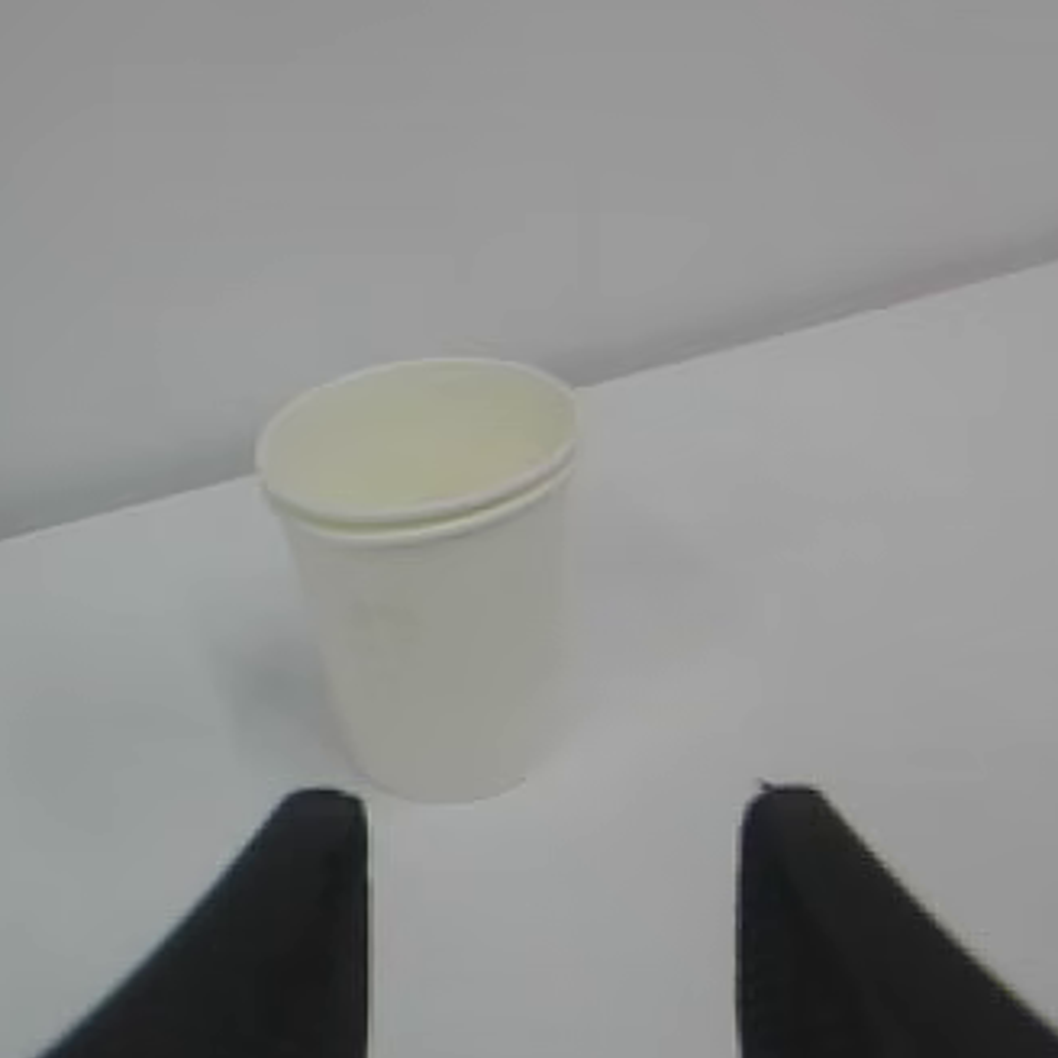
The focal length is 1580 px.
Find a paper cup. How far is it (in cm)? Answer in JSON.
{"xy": [427, 575], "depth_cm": 33.1}
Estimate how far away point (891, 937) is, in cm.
9.3
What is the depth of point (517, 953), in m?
0.328
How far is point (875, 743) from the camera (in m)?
0.376
